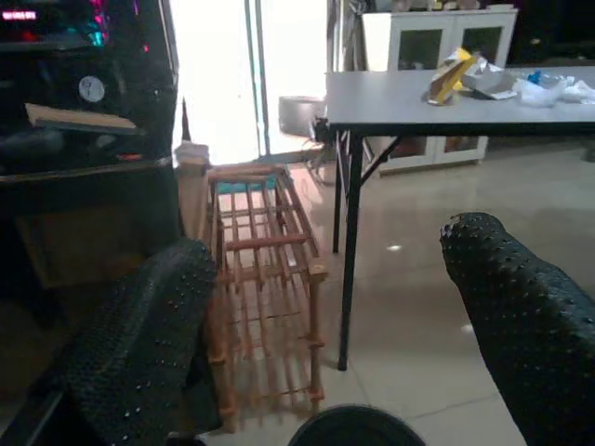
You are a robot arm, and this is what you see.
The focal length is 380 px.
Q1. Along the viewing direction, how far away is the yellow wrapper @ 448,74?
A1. Measured from the camera, the yellow wrapper @ 448,74 is 31.0 inches away.

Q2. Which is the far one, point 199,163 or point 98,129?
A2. Out of point 199,163 and point 98,129, the one further from the camera is point 199,163.

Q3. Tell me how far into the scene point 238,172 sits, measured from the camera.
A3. From the viewpoint of this photo, point 238,172 is 40.7 inches away.

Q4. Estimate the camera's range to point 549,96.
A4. In camera coordinates, point 549,96 has a depth of 30.8 inches.

